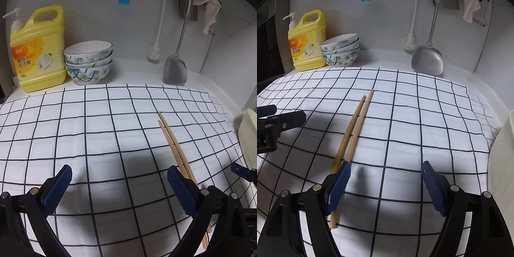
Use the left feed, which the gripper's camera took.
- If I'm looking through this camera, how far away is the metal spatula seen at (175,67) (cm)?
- Roughly 30.6 centimetres
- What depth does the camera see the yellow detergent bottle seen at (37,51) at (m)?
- Roughly 0.167 metres
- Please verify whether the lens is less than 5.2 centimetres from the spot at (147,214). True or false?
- False
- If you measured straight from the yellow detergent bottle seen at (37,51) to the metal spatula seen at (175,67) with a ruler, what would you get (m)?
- Roughly 0.360 metres
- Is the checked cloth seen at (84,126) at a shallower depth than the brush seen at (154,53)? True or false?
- True
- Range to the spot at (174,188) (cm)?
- Roughly 9.1 centimetres
